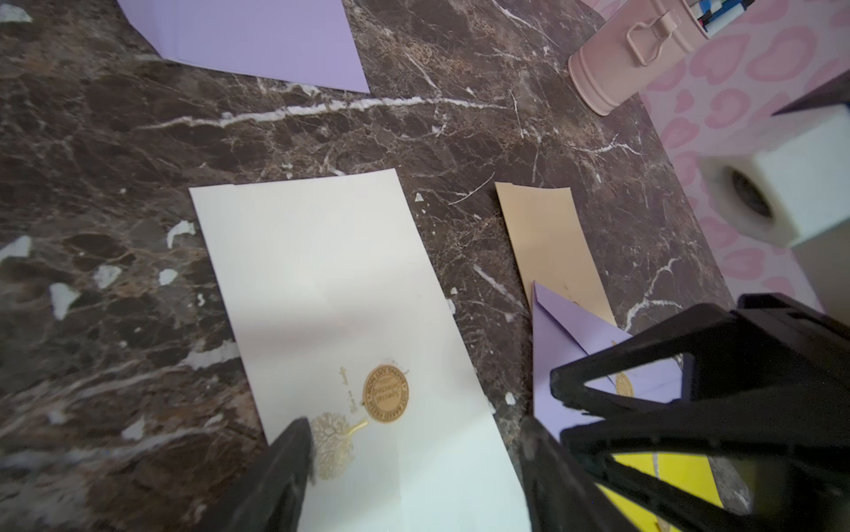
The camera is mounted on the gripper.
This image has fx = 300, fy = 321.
1. Taking the round gold seal as the fixed target, in which direction, right or left, must the lilac envelope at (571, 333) travel within the frame?
left
2. Thinking about the lilac envelope, would the round gold seal need to go farther away from the camera or closer to the camera to end up in the same spot?
farther
